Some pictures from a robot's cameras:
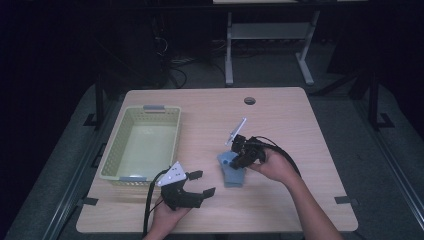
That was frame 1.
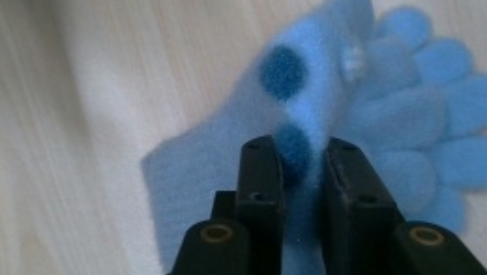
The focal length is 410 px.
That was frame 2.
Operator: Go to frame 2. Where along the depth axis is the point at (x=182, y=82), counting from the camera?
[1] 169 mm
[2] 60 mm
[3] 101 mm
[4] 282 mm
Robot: [1]
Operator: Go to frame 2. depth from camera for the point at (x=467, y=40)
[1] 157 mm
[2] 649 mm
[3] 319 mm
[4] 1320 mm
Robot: [1]
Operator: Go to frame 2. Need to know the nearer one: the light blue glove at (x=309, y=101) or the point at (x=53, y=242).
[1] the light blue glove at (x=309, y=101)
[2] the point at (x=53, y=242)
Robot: [1]
